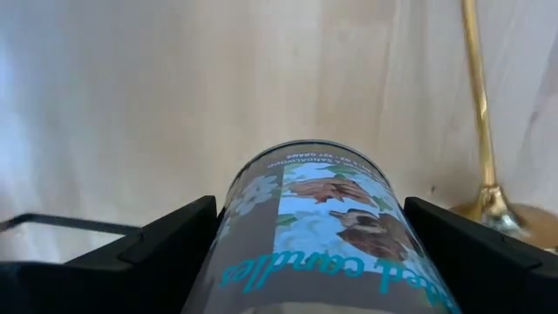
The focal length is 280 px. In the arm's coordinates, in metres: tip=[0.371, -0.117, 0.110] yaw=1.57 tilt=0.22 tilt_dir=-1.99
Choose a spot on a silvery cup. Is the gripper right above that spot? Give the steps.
Silvery cup: at (327, 228)
Going straight down, the gripper lands at: (324, 147)
Gap right in the picture ≈ 0.009 m
Gap up in the picture ≈ 0.015 m (measured parallel to the ground, though from here the point appears below the landing spot)
Picture right, in the arm's axes = (cos(yaw), sin(yaw)) = (cos(1.57), sin(1.57)) = (0.001, 1.000)
Picture up, in the arm's axes = (-sin(yaw), cos(yaw)) = (-1.000, 0.001)
Move = gap right × picture right + gap up × picture up = 0.009 × (0.001, 1.000) + 0.015 × (-1.000, 0.001) = (-0.015, 0.009) m
Target = tip + move = (0.371, -0.117) + (-0.015, 0.009) = (0.356, -0.108) m
Length of the move = √((-0.015)² + 0.009²) = 0.017 m
Lined up (within 0.02 m)? 0.017 < 0.02, so yes
